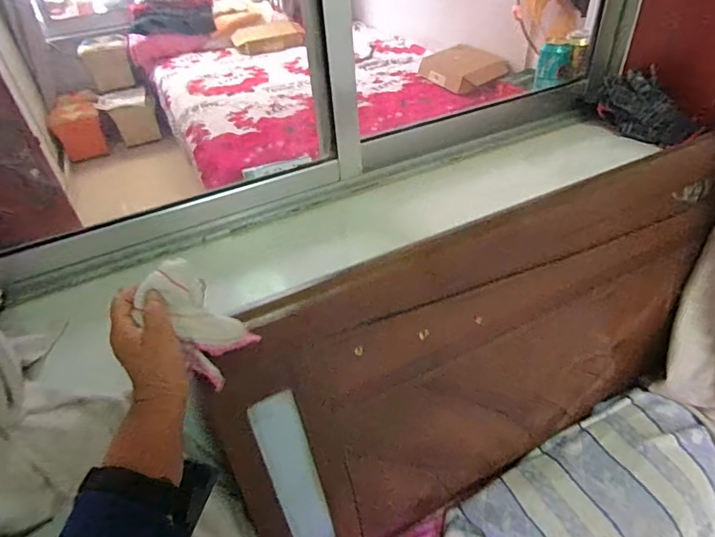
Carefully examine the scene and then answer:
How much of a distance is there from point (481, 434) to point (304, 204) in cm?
51.2

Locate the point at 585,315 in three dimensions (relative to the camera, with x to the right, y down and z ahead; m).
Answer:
(0.385, 0.079, 0.796)

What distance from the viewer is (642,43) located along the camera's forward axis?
94.5 cm

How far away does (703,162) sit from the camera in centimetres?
78.0

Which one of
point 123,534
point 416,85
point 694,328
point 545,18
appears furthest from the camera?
point 416,85

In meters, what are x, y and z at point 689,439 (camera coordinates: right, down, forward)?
(0.603, 0.309, 0.855)

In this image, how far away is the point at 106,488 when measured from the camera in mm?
365

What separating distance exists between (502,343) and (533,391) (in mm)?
165

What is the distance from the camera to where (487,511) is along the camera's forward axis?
82.0cm

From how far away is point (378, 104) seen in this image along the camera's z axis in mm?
2252

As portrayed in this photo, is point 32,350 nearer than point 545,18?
Yes

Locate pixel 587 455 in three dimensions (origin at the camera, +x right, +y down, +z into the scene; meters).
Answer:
(0.423, 0.343, 0.867)

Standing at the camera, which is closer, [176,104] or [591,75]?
[591,75]

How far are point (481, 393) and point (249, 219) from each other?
48.5 cm

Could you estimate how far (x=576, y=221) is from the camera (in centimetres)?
70.6

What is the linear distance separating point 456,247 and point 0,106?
2.838 ft

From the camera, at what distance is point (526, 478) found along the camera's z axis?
2.798 feet

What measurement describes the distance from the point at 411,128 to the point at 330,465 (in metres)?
0.613

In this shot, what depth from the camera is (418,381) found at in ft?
2.255

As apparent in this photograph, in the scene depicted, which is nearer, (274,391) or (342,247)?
(274,391)

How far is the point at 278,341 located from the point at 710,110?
885 millimetres

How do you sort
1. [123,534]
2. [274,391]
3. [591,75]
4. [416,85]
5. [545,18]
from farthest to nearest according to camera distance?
1. [416,85]
2. [545,18]
3. [591,75]
4. [274,391]
5. [123,534]

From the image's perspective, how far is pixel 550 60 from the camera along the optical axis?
3.288ft
